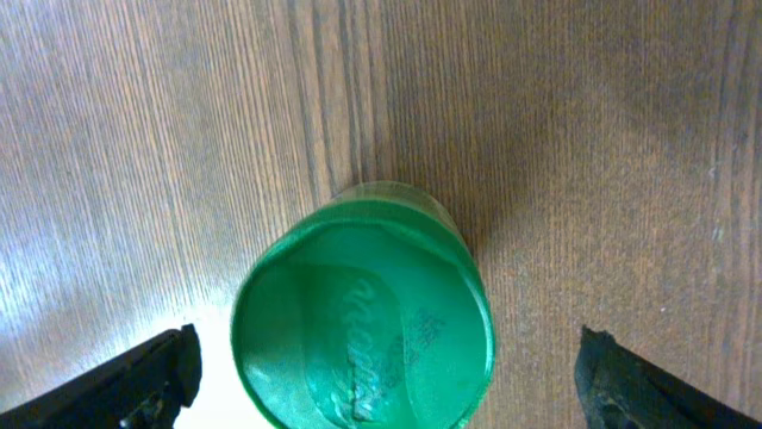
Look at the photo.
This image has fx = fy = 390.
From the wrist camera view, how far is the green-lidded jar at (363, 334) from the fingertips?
approx 0.6 cm
